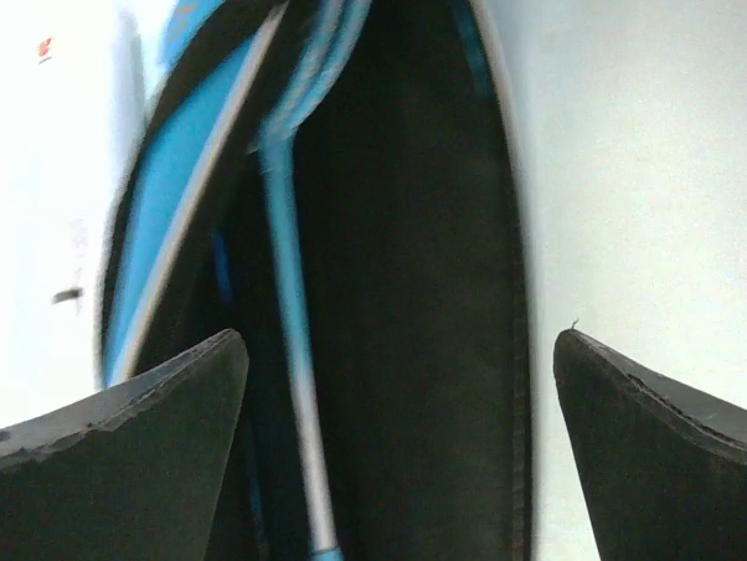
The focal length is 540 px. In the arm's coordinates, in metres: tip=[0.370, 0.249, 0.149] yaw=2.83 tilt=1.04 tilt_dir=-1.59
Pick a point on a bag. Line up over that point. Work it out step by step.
Bag: at (320, 178)
Going straight down, the gripper lands at: (520, 333)
Error right in the picture ~ -0.106 m
Error up in the picture ~ 0.089 m
Picture right, in the arm's axes = (cos(yaw), sin(yaw)) = (cos(2.83), sin(2.83)) = (-0.952, 0.307)
Picture up, in the arm's axes = (-sin(yaw), cos(yaw)) = (-0.307, -0.952)
Move = error right * picture right + error up * picture up = -0.106 * (-0.952, 0.307) + 0.089 * (-0.307, -0.952) = (0.074, -0.117) m
Goal = tip + move = (0.370, 0.249) + (0.074, -0.117) = (0.444, 0.132) m
Distance to move = sqrt(0.074**2 + (-0.117)**2) = 0.138 m
Lined up before moving (within 0.02 m)? 0.138 >= 0.02, so no
